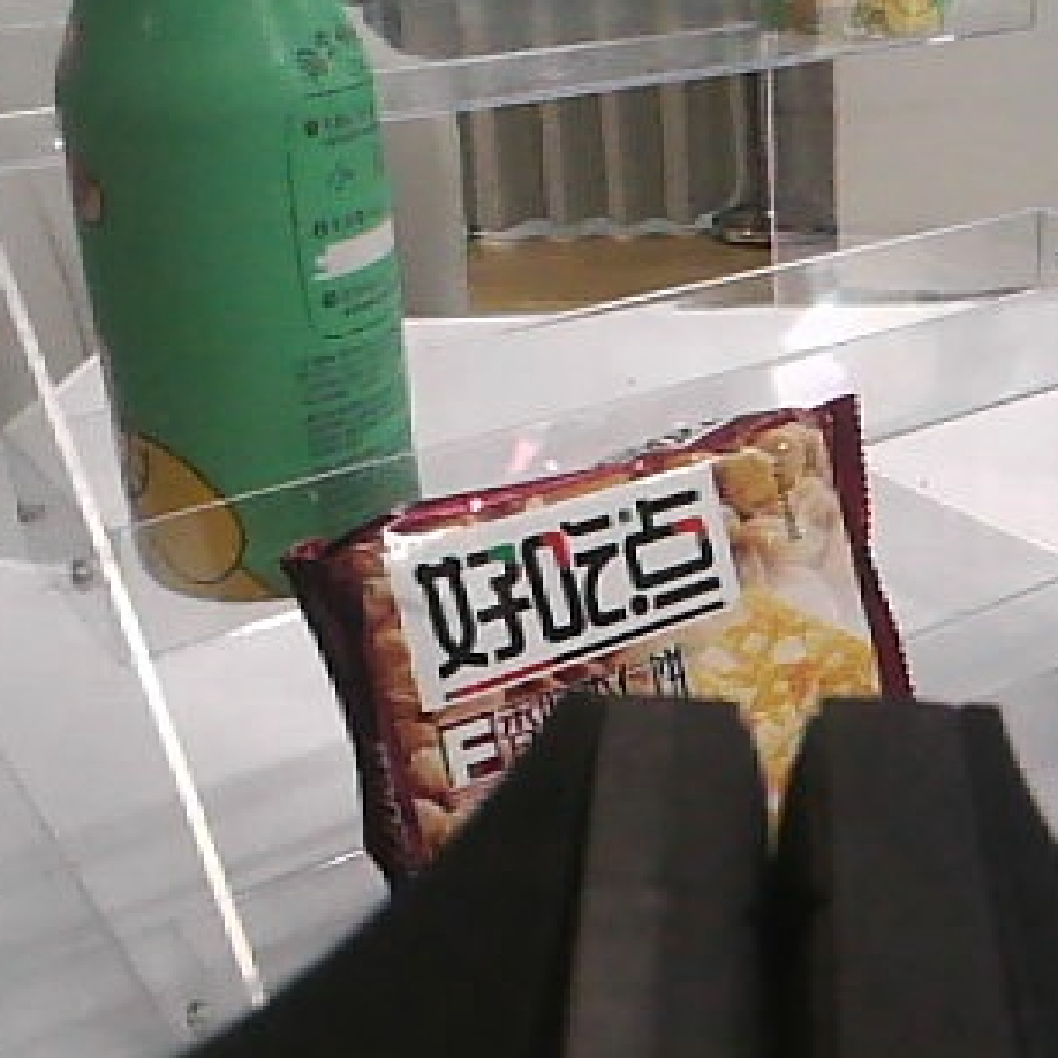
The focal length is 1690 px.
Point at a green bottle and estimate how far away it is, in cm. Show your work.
Location: (212, 77)
Edge pixels: (65, 157), (376, 108)
Size in the image = √((376 − 65)² + (157 − 108)²) = 315 px
Actual size ≈ 6.4 cm
Depth = focal length × actual size / size in the image = 1690 × 6.4 / 315 = 34.3 cm
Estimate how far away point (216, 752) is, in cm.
51.8
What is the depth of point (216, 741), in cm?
52.5
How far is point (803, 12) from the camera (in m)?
0.520
